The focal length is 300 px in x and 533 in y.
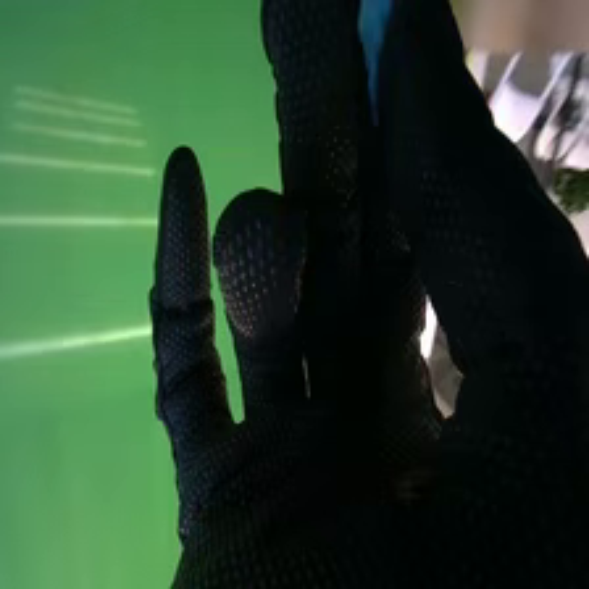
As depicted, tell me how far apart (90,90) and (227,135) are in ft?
0.921

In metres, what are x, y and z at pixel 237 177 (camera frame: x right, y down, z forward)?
(-0.154, -0.167, 0.769)

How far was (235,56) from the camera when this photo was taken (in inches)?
27.87

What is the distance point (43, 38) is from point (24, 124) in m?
0.098

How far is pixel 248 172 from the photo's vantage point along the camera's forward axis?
77.8cm

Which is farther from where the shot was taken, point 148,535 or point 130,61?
point 148,535

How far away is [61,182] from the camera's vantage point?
1.953ft

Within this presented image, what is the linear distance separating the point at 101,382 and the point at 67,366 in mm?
72

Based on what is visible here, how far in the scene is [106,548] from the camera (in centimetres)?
81.5

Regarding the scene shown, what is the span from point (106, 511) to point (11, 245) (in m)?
0.441

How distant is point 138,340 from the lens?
0.734 m

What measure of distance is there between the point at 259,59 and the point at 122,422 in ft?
2.063

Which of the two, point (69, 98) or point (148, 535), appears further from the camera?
point (148, 535)

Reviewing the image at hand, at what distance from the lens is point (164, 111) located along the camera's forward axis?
2.144ft

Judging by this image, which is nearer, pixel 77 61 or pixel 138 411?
pixel 77 61

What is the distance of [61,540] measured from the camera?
2.493 ft

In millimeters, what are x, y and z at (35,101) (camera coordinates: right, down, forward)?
(-490, -201, 551)

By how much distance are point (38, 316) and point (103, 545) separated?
16.02 inches

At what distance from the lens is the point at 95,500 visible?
775 millimetres

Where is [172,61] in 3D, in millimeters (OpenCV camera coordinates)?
(-272, -281, 641)

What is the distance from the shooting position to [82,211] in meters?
0.622
